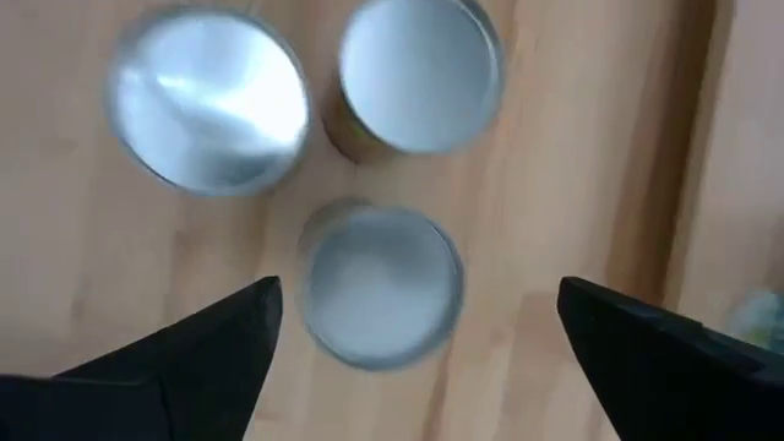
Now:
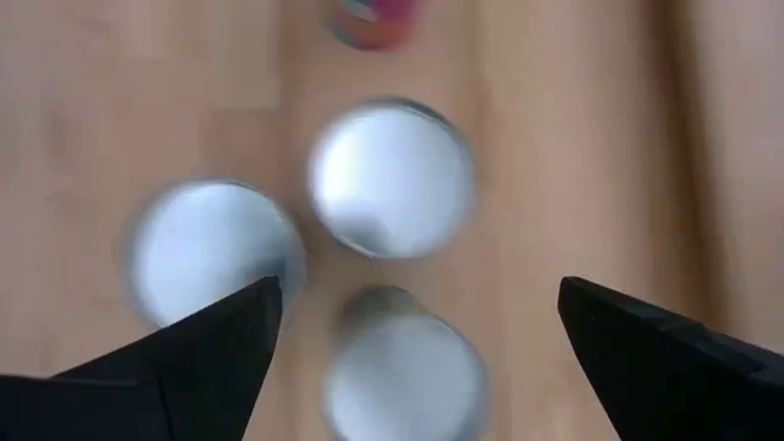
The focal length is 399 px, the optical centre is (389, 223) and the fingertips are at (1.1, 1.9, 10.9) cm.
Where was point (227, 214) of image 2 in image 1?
[239, 61]
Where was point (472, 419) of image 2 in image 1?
[425, 341]
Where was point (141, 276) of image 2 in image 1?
[126, 107]
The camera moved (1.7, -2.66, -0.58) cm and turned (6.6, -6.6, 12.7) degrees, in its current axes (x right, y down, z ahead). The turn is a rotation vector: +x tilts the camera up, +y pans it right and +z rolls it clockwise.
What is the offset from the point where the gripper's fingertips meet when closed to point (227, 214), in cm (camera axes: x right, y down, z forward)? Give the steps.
Same point in image 1: (239, 61)
Lens distortion: small
Without the rotation = (239, 61) rotated by (-6.6, 6.6, -12.7) degrees = (269, 146)
Parallax in y = 146 - 214 = -68 px
Pixels from centre = 146 - 223 = -77 px
Depth = (focal length * move down - pixels from centre * move ahead) / parallax = (399 * (-2.66) - (-77) * (-0.58)) / (-68) = (-1061.34 - 44.66) / (-68) = -1106 / (-68) = 16.3 cm
Right of the camera = (x - centre x) * depth / focal length = (227 - 389) * 16.3 / 399 = -6.6 cm
Down from the camera = (y - centre y) * depth / focal length = (214 - 223) * 16.3 / 399 = -0.4 cm
From the fingertips = (right, down, depth) - fingertips = (-6.6, -0.4, 16.3) - (1.1, 1.9, 10.9) = (-7.7, -2.3, 5.4) cm
Would the fingertips close on that exact spot? no
